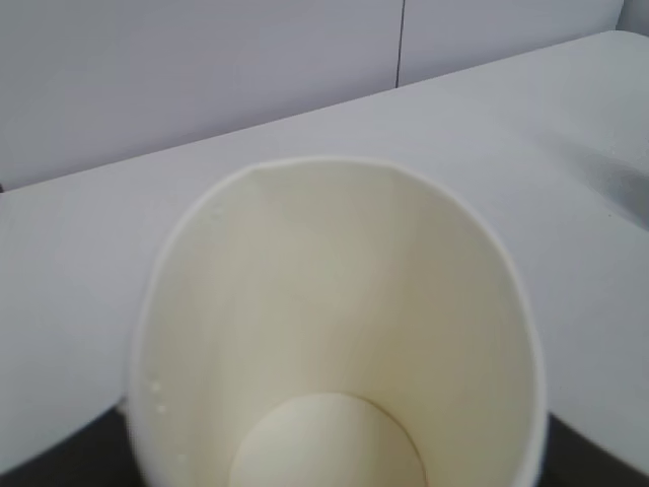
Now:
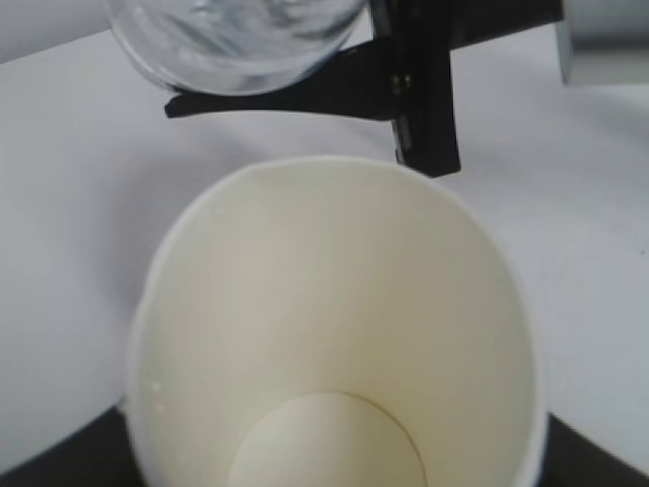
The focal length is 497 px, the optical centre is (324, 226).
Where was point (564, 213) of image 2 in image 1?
out of view
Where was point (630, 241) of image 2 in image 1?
out of view
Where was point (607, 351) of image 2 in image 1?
out of view
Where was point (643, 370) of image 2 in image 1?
out of view
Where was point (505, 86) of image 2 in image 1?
out of view
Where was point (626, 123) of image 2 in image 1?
out of view
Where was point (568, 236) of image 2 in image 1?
out of view
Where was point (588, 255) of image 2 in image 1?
out of view
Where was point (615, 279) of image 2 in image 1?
out of view
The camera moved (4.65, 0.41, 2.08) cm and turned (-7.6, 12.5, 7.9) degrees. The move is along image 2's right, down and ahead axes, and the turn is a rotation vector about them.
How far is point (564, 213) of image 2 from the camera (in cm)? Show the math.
Match in image 1: out of view, so can't triangulate
Estimated depth: about 29.2 cm
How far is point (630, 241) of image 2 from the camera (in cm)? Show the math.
Match in image 1: out of view, so can't triangulate
Estimated depth: about 27.8 cm
